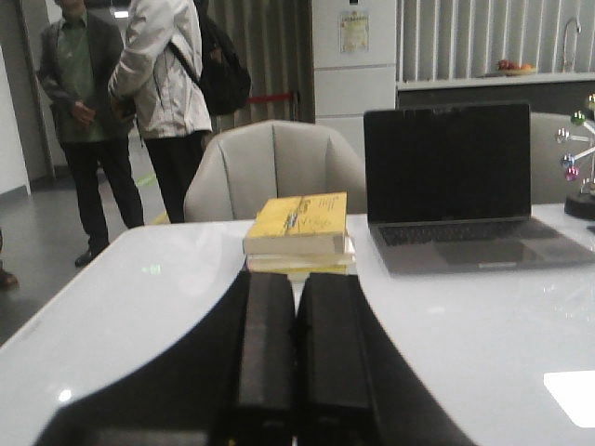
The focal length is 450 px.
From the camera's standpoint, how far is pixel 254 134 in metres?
1.233

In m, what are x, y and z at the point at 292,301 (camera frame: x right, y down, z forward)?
(-0.001, 0.023, 0.107)

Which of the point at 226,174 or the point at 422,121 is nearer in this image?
the point at 422,121

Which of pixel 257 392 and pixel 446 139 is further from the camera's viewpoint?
pixel 446 139

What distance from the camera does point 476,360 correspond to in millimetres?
457

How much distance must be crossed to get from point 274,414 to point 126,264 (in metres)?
0.747

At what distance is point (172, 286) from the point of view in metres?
0.667

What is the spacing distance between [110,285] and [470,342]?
1.649 feet

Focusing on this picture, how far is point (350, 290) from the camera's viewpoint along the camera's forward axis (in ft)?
0.352

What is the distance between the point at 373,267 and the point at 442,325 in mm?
181

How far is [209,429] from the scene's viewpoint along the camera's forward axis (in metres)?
0.061

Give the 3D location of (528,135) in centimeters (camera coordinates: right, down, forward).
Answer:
(41.8, -12.2, 83.6)

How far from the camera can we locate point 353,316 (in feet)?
0.313

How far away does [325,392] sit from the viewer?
7.3cm

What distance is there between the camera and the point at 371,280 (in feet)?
2.126

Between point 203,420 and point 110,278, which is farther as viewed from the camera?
point 110,278

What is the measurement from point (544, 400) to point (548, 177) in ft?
2.743

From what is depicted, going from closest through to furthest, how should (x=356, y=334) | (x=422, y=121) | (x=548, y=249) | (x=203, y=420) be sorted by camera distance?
1. (x=203, y=420)
2. (x=356, y=334)
3. (x=548, y=249)
4. (x=422, y=121)

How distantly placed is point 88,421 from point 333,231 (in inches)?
22.96

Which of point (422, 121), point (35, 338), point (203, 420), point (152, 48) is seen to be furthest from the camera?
point (152, 48)

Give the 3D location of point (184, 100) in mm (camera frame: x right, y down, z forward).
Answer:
(-500, -446, 2007)

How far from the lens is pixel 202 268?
2.366 ft

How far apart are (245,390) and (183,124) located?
2023 mm
